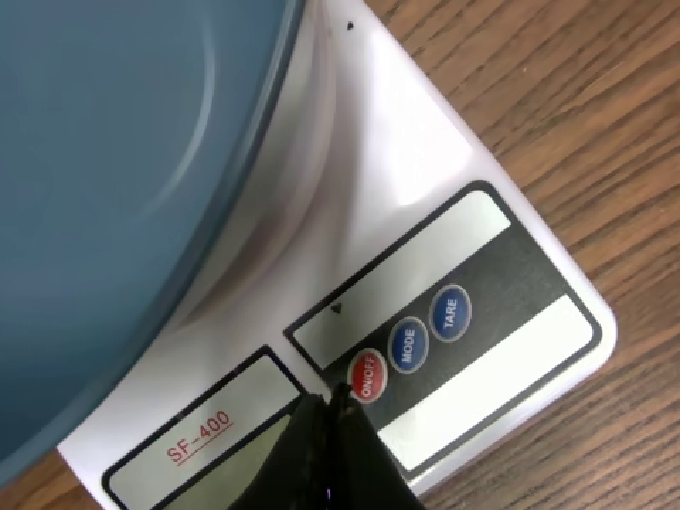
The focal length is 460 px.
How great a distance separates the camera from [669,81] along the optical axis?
0.13 meters

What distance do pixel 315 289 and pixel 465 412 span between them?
54 millimetres

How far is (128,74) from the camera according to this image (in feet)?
0.38

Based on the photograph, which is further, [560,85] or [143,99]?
[560,85]

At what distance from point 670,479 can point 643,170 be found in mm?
92

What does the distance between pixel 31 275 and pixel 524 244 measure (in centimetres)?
12.9

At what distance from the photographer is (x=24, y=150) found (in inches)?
4.69

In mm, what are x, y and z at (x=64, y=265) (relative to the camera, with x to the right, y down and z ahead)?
(-71, 3, 117)

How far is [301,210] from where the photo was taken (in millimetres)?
121

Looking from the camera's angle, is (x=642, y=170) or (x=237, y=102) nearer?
(x=237, y=102)

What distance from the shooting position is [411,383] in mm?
128

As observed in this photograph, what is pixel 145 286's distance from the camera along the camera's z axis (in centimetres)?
11.2

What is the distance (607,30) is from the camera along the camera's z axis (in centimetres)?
13.6

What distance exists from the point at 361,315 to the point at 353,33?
76 millimetres

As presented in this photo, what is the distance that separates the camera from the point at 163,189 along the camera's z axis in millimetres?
114

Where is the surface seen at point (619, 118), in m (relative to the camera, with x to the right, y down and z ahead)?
(0.083, -0.040, 0.136)

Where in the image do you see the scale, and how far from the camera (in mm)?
[505, 255], 122 mm
